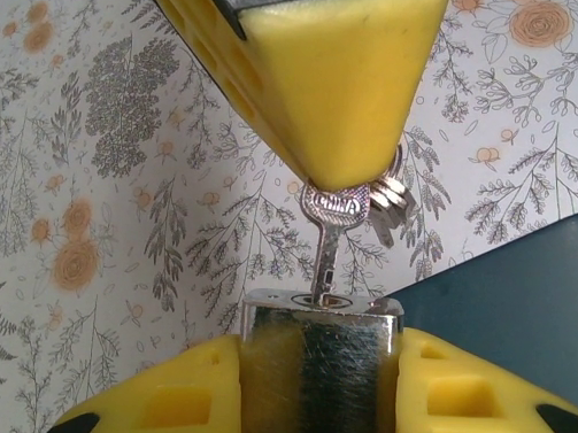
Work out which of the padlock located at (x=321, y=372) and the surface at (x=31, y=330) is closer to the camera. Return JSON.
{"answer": "padlock located at (x=321, y=372)"}
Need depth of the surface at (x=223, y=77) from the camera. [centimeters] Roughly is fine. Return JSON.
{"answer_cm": 10}
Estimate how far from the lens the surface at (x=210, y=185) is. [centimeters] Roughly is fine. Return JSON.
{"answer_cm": 35}
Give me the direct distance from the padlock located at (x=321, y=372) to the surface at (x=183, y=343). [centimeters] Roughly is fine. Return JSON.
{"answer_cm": 26}
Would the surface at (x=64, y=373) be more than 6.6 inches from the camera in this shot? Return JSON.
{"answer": true}
